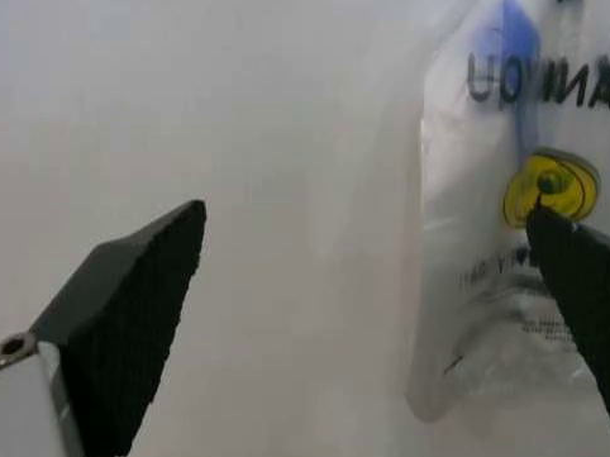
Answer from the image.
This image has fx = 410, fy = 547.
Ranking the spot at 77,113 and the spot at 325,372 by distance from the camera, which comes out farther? The spot at 325,372.
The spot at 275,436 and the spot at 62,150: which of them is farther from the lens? The spot at 275,436.
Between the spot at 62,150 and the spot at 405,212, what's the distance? 334 millimeters.
